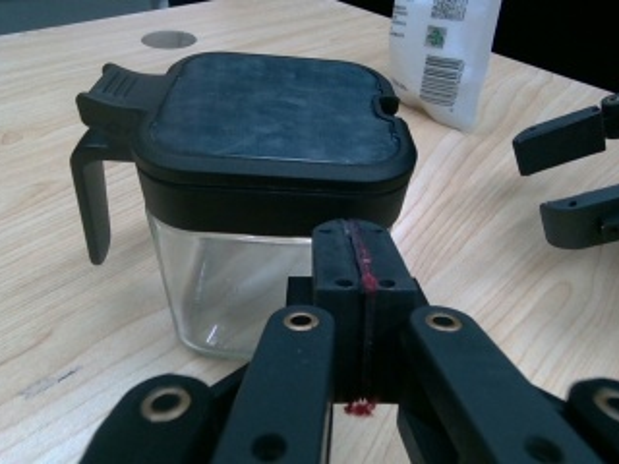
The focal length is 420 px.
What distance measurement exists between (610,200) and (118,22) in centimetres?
43.8

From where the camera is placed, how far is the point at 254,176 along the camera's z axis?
0.100m

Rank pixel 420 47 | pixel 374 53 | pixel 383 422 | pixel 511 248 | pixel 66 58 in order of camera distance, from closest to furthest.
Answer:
pixel 383 422 < pixel 511 248 < pixel 420 47 < pixel 66 58 < pixel 374 53

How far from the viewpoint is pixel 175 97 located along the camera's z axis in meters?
0.119

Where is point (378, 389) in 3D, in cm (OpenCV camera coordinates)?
(1.3, 3.1, 8.2)

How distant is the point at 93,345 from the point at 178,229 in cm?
7.7

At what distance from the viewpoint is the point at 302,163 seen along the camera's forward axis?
0.341 ft

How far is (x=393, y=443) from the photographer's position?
5.44 inches

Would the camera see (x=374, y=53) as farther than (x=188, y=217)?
Yes

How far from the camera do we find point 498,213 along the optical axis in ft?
0.774

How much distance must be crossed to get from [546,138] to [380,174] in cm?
14.9

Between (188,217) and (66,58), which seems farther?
(66,58)

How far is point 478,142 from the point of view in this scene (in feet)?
0.965

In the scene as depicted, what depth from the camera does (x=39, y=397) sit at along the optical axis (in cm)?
13.9

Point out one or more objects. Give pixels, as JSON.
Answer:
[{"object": "square glass jar", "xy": [229, 281]}]

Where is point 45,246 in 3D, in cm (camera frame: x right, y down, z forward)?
(-12.0, 0.7, 18.8)

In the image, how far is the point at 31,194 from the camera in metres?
0.213

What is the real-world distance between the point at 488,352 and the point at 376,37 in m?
0.439
